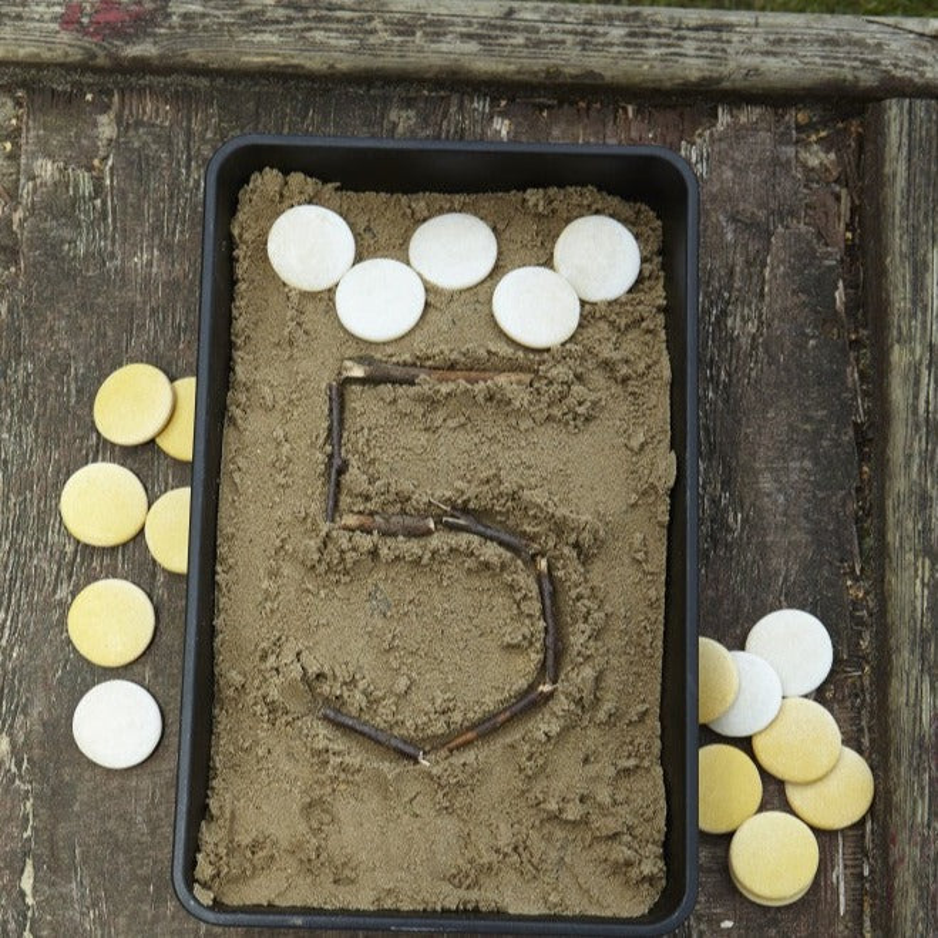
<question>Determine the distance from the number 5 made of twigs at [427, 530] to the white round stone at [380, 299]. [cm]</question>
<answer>~11.3 centimetres</answer>
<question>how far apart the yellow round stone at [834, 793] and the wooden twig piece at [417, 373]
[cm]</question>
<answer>About 29.1 centimetres apart.</answer>
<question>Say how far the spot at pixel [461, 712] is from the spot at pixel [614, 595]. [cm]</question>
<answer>Around 8.9 centimetres.</answer>
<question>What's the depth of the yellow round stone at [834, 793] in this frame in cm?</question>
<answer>I'd estimate 92.4 centimetres.</answer>
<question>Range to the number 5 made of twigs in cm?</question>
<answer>About 87.4 centimetres from the camera.</answer>
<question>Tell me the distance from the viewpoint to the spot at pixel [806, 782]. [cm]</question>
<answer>92.2 centimetres.</answer>
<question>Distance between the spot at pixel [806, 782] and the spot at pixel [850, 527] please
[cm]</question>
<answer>Looks like 12.8 centimetres.</answer>
